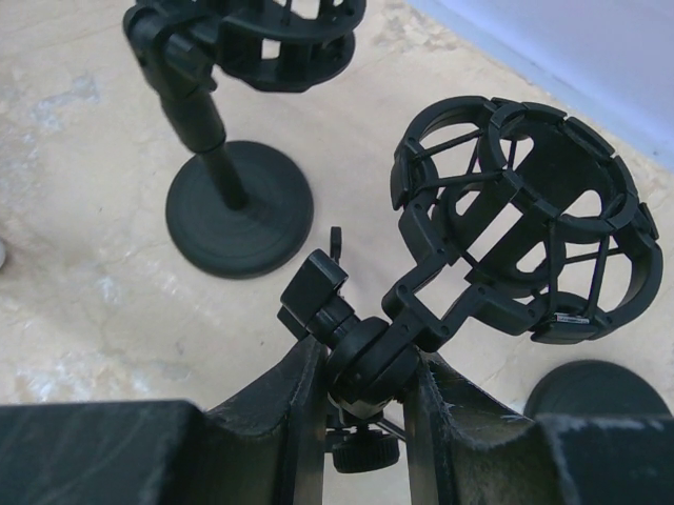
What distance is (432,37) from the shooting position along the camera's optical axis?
16.26 inches

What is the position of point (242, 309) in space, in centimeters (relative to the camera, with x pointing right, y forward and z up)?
(-6.8, 34.0, -4.2)

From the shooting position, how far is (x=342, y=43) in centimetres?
22.4

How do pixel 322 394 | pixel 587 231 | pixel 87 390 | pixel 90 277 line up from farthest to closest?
pixel 90 277
pixel 87 390
pixel 587 231
pixel 322 394

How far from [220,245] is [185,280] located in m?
0.038

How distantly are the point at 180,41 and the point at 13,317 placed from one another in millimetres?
262

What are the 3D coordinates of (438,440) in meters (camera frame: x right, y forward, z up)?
(0.015, 0.067, -0.028)

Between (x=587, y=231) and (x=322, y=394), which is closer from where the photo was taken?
(x=322, y=394)

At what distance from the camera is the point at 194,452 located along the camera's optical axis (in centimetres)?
4.0

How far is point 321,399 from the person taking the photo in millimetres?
106

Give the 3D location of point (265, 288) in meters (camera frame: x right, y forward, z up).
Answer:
(-0.052, 0.344, -0.027)

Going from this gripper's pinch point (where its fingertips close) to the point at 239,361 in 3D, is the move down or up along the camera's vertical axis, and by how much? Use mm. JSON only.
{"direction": "down", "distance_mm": 49}

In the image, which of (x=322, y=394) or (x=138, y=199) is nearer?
(x=322, y=394)

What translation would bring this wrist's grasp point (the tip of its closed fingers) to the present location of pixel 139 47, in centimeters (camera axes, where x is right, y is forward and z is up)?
(-8.7, 3.7, 10.8)

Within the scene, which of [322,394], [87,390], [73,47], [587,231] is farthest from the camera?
[73,47]

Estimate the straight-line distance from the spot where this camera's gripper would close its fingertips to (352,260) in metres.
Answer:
0.204

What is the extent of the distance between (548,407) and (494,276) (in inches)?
8.53

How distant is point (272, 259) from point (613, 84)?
331mm

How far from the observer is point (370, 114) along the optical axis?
1.275 ft

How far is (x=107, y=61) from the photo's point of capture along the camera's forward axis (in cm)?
40.2

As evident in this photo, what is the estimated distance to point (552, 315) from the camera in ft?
0.403

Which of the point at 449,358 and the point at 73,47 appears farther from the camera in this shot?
the point at 73,47

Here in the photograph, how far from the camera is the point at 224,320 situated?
1.107ft

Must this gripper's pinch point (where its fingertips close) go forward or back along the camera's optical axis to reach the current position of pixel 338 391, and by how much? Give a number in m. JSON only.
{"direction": "back", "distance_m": 0.030}

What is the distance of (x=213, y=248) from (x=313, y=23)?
0.186m

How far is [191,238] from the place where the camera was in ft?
1.120

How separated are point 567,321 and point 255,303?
25.1 cm
